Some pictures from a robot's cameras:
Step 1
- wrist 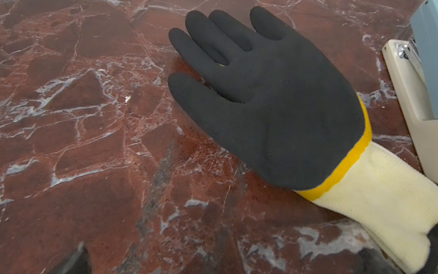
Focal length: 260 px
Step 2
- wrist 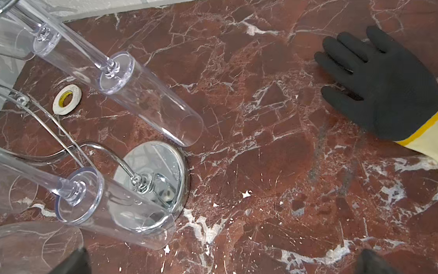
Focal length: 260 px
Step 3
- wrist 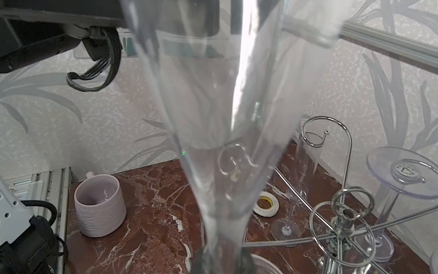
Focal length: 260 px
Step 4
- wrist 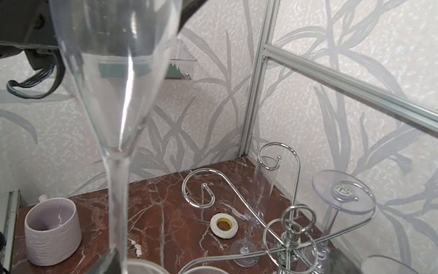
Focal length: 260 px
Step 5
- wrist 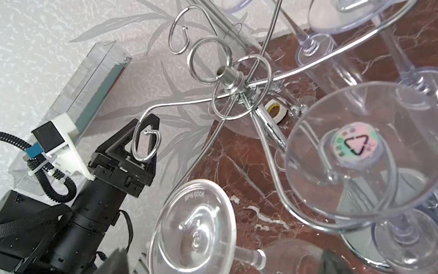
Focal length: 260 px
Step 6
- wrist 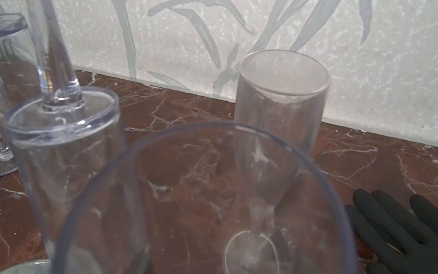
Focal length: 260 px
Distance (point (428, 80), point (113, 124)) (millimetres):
488
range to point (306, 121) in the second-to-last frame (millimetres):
149
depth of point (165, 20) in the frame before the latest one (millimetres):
792
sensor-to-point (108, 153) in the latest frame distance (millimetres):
113
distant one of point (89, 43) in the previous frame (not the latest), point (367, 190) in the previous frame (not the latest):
point (89, 43) in the previous frame (not the latest)
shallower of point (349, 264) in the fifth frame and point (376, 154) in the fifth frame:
point (376, 154) in the fifth frame
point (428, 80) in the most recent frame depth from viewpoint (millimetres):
410
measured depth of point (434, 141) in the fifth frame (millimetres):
102
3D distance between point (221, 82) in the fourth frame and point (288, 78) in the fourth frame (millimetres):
220
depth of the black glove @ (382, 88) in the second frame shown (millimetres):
346
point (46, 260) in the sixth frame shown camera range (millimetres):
271
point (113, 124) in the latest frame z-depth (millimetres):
109
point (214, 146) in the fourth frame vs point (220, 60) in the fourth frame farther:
point (214, 146) in the fourth frame
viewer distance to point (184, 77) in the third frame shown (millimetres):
72
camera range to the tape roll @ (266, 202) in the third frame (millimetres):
698
